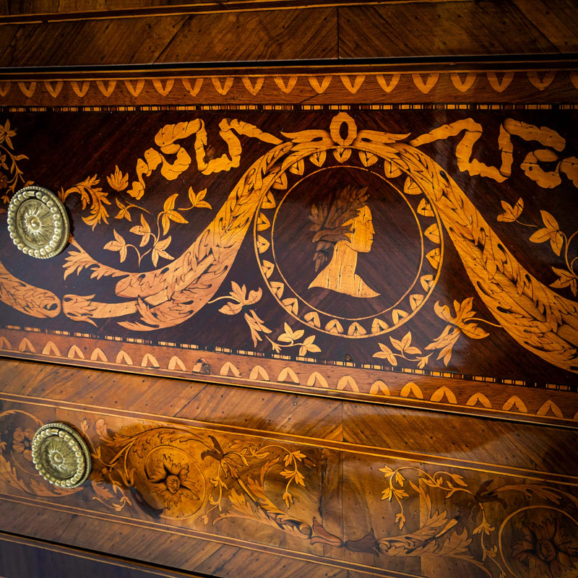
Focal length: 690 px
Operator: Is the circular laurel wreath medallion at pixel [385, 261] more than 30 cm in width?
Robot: no
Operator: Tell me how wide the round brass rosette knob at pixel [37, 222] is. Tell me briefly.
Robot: Maybe 5.7 cm.
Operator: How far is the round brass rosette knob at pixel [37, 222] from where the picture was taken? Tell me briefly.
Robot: The depth is 53.3 cm.
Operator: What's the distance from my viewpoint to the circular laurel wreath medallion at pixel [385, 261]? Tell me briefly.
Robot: That's 47.0 cm.
